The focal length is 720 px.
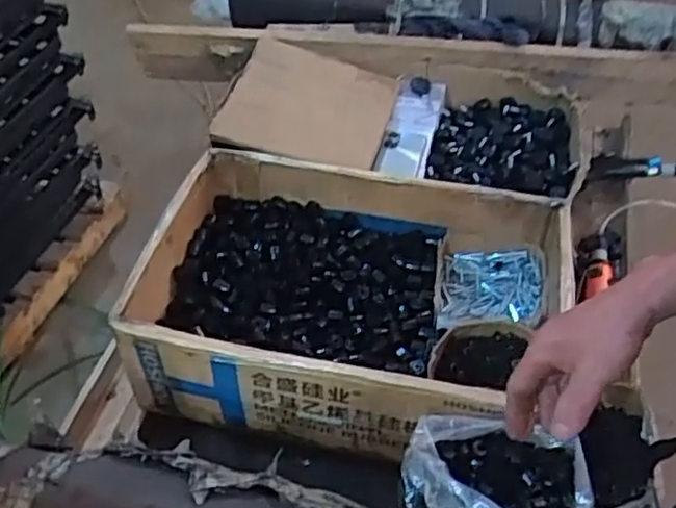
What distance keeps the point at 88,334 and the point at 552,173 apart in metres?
1.423

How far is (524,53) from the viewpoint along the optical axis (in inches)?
47.29

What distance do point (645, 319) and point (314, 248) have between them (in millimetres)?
546

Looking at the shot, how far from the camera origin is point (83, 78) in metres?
2.012

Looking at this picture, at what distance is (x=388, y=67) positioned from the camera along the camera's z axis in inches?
49.46

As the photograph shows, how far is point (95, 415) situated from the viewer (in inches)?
40.15

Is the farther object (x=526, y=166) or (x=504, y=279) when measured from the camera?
(x=526, y=166)

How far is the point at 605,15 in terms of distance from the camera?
1191 mm

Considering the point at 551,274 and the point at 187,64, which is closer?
the point at 551,274

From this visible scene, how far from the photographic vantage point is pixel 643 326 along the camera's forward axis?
580mm

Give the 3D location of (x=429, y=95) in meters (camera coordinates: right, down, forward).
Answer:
(0.154, -0.268, 1.208)

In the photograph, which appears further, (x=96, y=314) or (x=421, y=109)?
(x=96, y=314)

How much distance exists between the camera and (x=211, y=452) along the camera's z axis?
0.933 m

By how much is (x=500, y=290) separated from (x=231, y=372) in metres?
0.404

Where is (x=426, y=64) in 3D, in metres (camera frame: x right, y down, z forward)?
(0.151, -0.321, 1.212)

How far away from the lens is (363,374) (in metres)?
0.763

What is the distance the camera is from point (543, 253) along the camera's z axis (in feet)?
3.318

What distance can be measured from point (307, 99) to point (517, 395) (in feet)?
2.402

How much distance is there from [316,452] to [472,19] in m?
0.755

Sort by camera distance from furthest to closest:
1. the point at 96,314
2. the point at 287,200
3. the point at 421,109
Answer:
the point at 96,314 > the point at 421,109 > the point at 287,200

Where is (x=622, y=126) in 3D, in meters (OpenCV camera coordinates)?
(0.536, -0.240, 1.348)

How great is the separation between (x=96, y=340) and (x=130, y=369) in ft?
3.911

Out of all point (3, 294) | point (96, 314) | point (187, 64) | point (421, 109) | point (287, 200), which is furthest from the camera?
point (96, 314)
